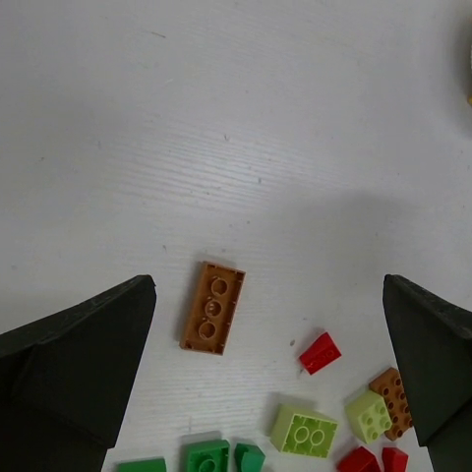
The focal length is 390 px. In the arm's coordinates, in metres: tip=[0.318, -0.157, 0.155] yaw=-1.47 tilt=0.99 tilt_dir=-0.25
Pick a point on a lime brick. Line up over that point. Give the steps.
Lime brick: pixel (303, 432)
Where the gripper would land: (181, 266)
Gap right in the picture ~ 0.093 m
Gap up in the picture ~ -0.136 m
Picture right, in the arm's axes = (cos(yaw), sin(yaw)) = (cos(-1.47), sin(-1.47)) = (0.101, -0.995)
Picture up, in the arm's axes = (-sin(yaw), cos(yaw)) = (0.995, 0.101)
Move = gap right * picture right + gap up * picture up = 0.093 * (0.101, -0.995) + (-0.136) * (0.995, 0.101) = (-0.126, -0.106) m
New position = tip + move = (0.318, -0.157) + (-0.126, -0.106) = (0.192, -0.263) m
Distance to move = sqrt((-0.126)**2 + (-0.106)**2) = 0.165 m
Lined up before moving (within 0.02 m)? 0.165 >= 0.02, so no
